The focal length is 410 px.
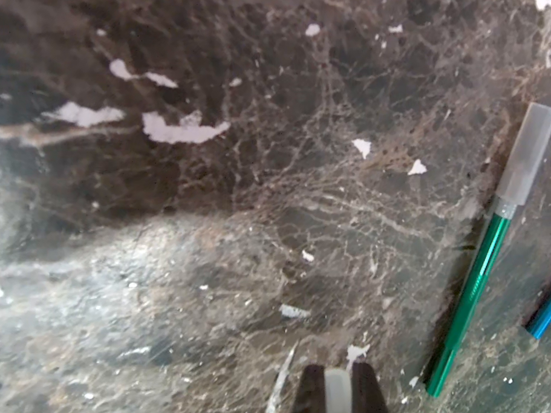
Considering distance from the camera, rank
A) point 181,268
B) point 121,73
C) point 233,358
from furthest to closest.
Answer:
1. point 233,358
2. point 181,268
3. point 121,73

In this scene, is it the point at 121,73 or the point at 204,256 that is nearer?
the point at 121,73

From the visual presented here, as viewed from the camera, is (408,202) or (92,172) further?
(408,202)

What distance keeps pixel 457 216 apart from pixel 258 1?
0.391 ft

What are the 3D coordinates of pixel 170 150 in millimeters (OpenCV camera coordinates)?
(-27, -14, 112)

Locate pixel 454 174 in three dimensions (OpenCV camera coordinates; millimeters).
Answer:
(73, -12, 156)

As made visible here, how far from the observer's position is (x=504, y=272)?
0.201 m

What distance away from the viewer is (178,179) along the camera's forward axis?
0.116m

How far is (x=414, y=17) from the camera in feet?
0.392

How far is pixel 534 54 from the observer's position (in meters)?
0.146

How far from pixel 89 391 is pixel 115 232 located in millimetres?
49

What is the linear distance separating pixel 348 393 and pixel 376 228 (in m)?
0.073

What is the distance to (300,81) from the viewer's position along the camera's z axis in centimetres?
11.6

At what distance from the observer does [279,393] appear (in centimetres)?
16.9

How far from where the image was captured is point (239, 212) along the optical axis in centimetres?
12.7

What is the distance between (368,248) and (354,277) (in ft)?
0.040

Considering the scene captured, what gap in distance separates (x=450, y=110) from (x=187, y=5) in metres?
0.098

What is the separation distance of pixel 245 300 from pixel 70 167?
2.60 inches

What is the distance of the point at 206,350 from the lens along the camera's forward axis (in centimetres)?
14.5

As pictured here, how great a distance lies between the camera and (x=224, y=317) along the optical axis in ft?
0.467

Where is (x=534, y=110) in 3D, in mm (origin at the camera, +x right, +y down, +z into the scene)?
(108, -37, 152)

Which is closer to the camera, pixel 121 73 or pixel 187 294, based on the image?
pixel 121 73

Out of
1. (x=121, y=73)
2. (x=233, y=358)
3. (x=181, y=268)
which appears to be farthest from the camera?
(x=233, y=358)
